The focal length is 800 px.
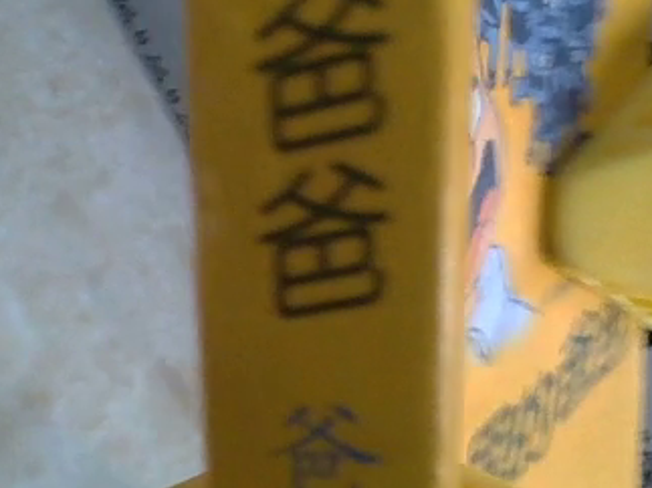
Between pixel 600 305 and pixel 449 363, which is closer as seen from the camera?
pixel 449 363

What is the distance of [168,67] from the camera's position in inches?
28.61

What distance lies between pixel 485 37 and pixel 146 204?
1.637 ft

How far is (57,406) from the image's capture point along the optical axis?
444mm

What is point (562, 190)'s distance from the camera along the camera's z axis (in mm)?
123

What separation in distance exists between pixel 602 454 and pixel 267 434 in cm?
12.1

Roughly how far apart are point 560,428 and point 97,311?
1.330 feet

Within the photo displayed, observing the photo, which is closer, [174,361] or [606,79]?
[606,79]

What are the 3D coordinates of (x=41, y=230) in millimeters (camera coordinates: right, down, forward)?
(-171, -8, 479)

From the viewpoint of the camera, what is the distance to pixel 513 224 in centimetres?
11.8

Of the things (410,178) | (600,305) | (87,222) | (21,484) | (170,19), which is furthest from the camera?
(170,19)

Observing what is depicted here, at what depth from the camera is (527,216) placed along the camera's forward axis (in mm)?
121

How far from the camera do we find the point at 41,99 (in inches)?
20.41

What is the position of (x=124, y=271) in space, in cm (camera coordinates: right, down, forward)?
(-13.5, 1.8, 53.5)

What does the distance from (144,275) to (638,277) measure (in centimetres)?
46.2

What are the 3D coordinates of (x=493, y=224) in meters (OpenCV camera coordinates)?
(0.024, -0.003, 0.114)

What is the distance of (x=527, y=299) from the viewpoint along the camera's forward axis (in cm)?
12.4

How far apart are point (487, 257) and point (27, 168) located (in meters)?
0.43

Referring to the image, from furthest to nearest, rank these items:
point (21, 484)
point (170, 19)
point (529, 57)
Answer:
point (170, 19) → point (21, 484) → point (529, 57)

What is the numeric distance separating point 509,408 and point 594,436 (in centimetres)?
3.5

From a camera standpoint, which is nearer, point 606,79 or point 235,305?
point 235,305

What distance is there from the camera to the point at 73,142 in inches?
20.94

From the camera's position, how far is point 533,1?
115 mm
